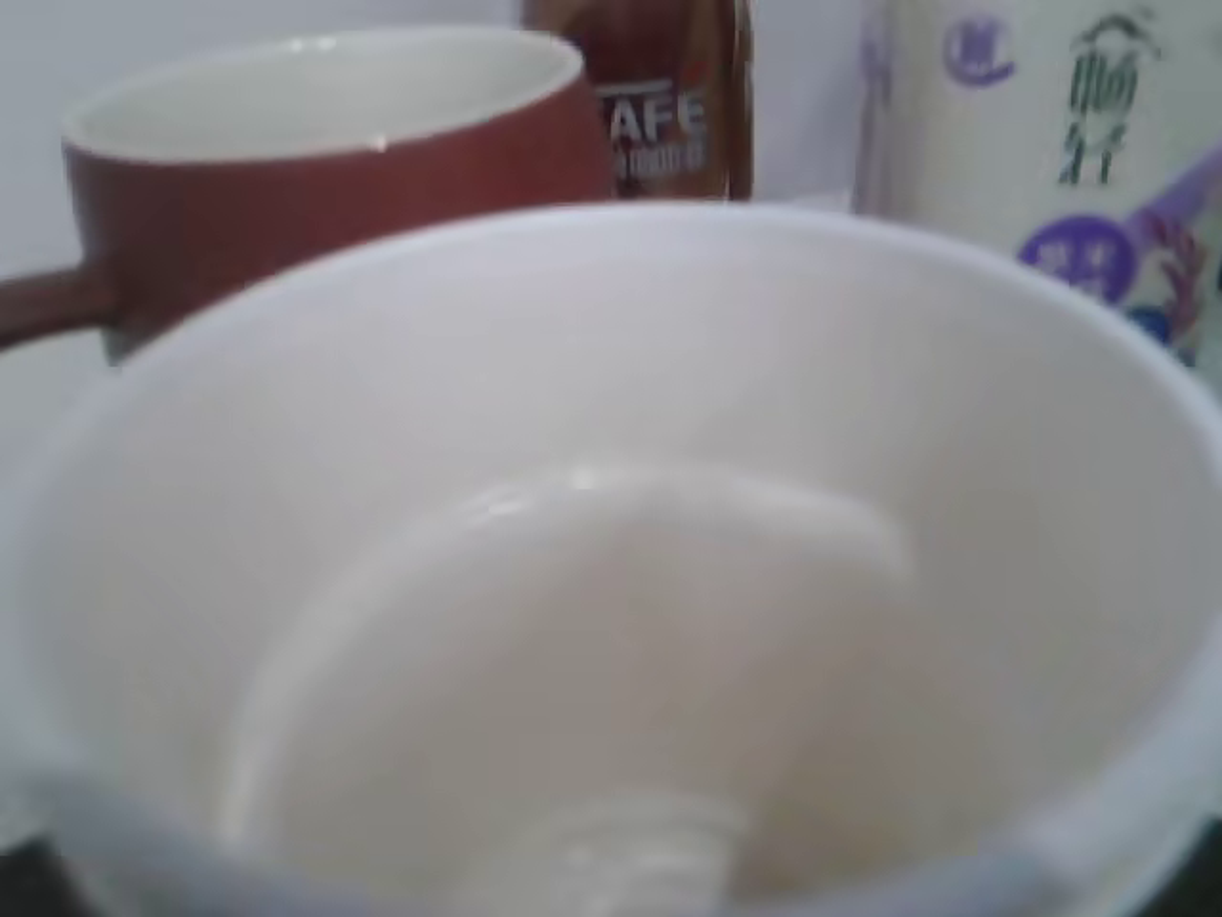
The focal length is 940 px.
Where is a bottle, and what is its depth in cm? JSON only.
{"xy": [669, 62], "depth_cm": 21.1}
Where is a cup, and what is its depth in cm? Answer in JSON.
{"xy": [231, 167], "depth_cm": 11.5}
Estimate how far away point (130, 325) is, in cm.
12.9
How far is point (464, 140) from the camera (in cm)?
11.9
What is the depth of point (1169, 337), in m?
0.156
